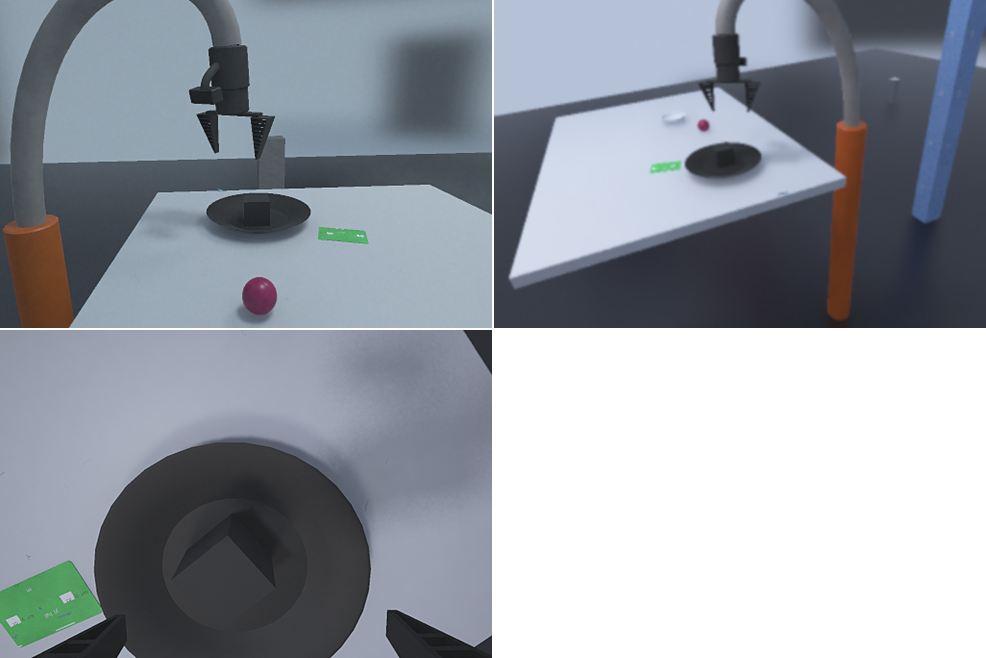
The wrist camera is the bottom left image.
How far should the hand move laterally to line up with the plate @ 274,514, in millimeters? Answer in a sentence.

Compared with the fingertips, the plate @ 274,514 sits off to the side by 15 mm to the right.

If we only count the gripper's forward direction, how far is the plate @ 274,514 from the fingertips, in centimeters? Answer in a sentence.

In the gripper's forward direction, the gap from the tips to the plate @ 274,514 measures 13.8 cm.

